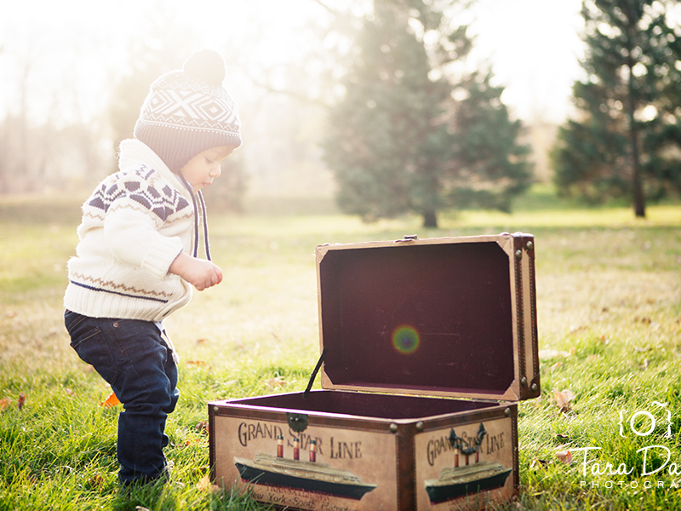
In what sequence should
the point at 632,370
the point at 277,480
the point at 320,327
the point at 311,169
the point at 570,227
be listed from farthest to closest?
the point at 311,169, the point at 570,227, the point at 632,370, the point at 320,327, the point at 277,480

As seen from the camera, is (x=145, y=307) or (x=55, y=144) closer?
(x=145, y=307)

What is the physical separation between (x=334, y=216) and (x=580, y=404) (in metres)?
26.4

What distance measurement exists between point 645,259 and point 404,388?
7.85 m

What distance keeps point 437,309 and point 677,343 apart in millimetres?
2252

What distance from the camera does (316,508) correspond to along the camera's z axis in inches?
79.0

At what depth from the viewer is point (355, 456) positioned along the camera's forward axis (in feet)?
6.30

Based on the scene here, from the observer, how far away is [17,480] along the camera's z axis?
230 centimetres

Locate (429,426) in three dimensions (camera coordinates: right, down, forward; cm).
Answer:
(28, 54, 186)

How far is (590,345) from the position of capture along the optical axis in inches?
150

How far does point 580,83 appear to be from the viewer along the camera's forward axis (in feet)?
70.5

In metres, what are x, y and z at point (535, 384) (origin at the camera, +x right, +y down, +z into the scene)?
(0.70, 0.47, 2.10)

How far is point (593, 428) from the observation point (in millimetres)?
2548

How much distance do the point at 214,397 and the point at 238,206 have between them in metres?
27.2

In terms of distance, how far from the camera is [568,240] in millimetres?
12285

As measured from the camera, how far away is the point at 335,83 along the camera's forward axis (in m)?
21.5

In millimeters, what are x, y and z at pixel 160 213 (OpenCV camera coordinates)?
(-680, -159, 2233)

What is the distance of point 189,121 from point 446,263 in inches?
48.2

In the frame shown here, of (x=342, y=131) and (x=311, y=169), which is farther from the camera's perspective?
(x=311, y=169)

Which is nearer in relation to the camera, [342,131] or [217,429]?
[217,429]

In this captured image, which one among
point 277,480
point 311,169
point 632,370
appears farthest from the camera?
point 311,169

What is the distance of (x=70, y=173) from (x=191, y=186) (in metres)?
63.2

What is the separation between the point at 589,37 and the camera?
67.6ft
